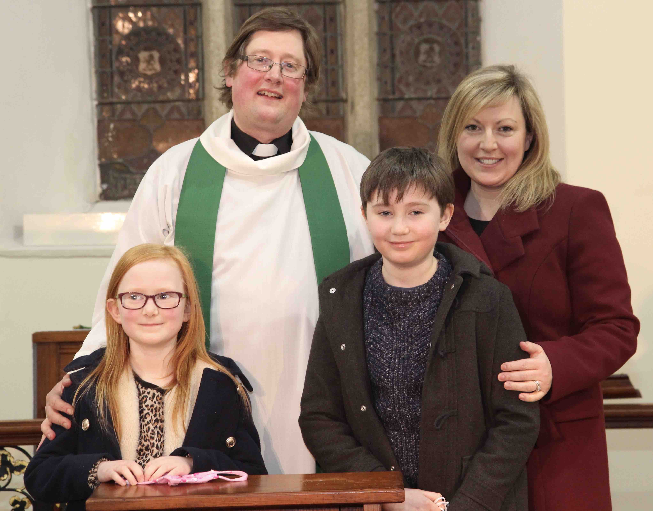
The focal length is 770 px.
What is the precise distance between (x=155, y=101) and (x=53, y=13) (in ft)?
3.05

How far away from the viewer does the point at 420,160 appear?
2.28m

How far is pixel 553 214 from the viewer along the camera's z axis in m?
2.45

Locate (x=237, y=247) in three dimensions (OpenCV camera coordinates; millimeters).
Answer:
(-329, -28, 2838)

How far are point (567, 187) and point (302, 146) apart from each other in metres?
1.03

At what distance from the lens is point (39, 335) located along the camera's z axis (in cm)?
385

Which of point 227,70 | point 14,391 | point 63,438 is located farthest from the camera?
point 14,391

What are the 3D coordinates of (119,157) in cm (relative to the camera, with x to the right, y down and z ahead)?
(-157, -75, 581)

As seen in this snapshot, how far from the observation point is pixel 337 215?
2.98m

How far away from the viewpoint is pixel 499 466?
2129mm

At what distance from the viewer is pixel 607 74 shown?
430cm

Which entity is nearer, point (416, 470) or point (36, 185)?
point (416, 470)

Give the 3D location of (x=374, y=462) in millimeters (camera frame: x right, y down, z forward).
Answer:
(137, 597, 2203)

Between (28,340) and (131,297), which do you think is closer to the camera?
(131,297)

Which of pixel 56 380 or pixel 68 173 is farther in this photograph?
pixel 68 173

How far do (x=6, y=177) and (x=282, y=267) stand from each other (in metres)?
3.18

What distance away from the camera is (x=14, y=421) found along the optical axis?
3033 mm

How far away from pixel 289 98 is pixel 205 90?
3119mm

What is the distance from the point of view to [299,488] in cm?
163

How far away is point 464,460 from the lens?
217 cm

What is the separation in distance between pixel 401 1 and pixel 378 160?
12.3 ft

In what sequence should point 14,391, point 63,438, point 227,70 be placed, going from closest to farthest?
point 63,438
point 227,70
point 14,391

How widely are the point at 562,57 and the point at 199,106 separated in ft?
8.88
